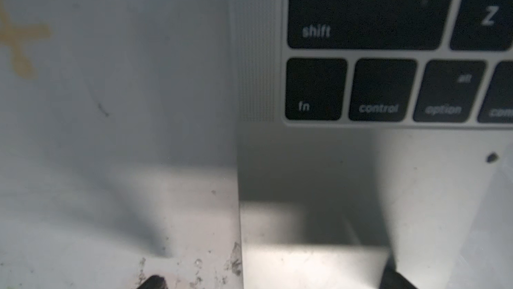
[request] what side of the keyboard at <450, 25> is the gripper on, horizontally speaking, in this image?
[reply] left
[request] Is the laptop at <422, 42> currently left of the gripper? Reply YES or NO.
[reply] NO
